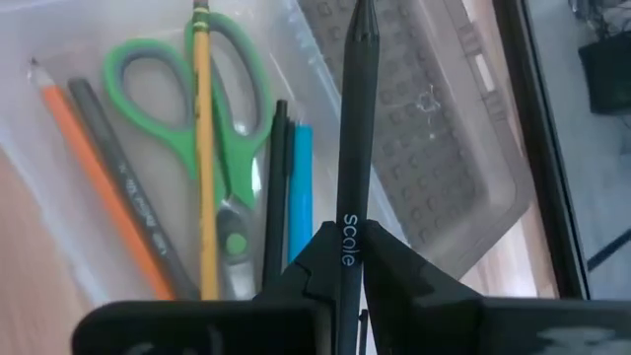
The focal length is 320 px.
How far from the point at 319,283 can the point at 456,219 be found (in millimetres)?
211

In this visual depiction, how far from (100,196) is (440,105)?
0.751 ft

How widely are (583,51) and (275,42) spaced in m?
2.798

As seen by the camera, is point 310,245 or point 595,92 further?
point 595,92

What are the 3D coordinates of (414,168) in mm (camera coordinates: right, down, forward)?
(71, -9, 231)

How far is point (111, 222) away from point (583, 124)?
2.699m

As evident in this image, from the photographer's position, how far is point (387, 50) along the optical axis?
8.98 inches

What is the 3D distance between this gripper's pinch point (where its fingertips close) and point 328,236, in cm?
1.8

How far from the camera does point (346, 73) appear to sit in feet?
0.298

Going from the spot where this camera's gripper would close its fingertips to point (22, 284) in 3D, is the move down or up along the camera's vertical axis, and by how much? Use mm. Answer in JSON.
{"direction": "down", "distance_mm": 25}

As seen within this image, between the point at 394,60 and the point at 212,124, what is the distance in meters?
0.142

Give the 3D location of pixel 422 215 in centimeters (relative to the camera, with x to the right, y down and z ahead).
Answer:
(7.6, 2.5, 23.2)

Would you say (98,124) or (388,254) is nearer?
(388,254)

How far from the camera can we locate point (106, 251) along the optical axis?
14.8 centimetres

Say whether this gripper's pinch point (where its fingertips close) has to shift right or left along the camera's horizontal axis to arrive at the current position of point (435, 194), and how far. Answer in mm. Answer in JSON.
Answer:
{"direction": "right", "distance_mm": 78}

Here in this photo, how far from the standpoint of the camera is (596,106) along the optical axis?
2111mm

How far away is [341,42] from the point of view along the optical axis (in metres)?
0.210

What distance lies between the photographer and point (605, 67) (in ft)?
6.631

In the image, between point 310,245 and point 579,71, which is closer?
point 310,245

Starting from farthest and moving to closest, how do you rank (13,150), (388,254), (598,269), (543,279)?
(598,269)
(543,279)
(13,150)
(388,254)

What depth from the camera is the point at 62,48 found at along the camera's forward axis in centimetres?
13.8

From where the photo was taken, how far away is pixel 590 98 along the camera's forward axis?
6.927 feet

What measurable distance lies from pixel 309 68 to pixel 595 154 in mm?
2708

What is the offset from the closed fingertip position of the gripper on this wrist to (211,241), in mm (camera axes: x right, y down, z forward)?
(-60, 10, 41)

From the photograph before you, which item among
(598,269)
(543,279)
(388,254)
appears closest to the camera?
(388,254)

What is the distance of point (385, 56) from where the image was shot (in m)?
0.227

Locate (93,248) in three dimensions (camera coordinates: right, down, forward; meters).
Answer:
(-0.103, 0.031, 0.146)
